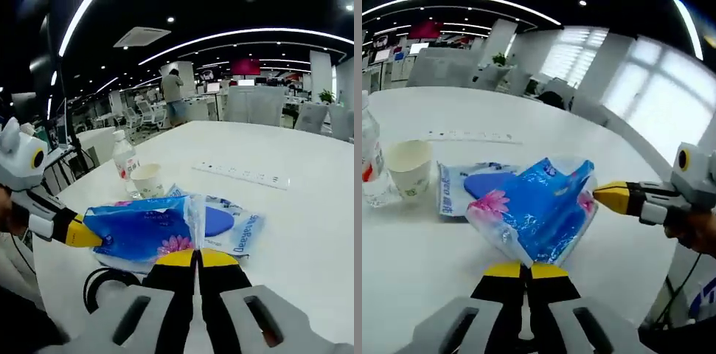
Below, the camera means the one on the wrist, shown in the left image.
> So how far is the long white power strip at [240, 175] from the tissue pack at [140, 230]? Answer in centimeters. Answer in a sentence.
The segment joining the long white power strip at [240, 175] and the tissue pack at [140, 230] has a length of 34.4 cm.
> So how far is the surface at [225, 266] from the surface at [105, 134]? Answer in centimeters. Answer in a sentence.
The segment joining the surface at [225, 266] and the surface at [105, 134] has a length of 217.5 cm.
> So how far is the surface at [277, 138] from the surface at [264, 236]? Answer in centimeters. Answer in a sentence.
The segment joining the surface at [277, 138] and the surface at [264, 236] has a length of 57.0 cm.
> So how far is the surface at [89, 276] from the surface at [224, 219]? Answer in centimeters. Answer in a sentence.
The segment joining the surface at [89, 276] and the surface at [224, 219] has a length of 28.4 cm.
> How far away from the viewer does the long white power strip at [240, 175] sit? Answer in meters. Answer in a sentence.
In camera coordinates, the long white power strip at [240, 175] has a depth of 0.411 m.
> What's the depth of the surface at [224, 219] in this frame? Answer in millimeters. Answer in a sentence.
The distance from the camera to the surface at [224, 219] is 273 mm.
